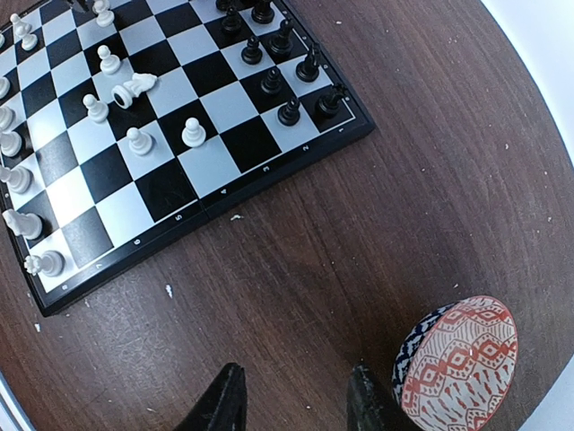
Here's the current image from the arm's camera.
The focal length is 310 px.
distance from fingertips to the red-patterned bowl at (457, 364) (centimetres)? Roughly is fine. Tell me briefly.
I estimate 20 cm.
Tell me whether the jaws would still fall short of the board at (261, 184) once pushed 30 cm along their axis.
Nope.
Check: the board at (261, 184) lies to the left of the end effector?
Yep.
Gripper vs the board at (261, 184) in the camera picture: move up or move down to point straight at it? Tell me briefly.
Go up to aim at the board at (261, 184).
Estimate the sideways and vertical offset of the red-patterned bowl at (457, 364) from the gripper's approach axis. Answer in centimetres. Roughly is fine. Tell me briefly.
Move the gripper 14 cm right and 12 cm down.
